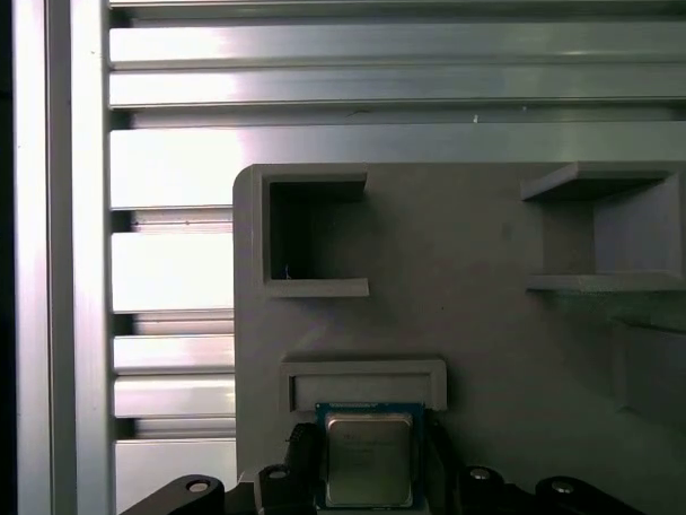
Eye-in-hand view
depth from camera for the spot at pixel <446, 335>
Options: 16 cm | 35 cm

16 cm

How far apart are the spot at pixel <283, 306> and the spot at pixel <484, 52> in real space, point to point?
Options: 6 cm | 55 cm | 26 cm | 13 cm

13 cm

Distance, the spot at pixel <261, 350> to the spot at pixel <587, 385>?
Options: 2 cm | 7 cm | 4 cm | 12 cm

12 cm

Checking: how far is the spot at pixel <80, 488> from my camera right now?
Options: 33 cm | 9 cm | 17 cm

17 cm

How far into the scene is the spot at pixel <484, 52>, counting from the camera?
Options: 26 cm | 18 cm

18 cm

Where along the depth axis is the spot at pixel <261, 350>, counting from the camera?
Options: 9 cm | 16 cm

16 cm

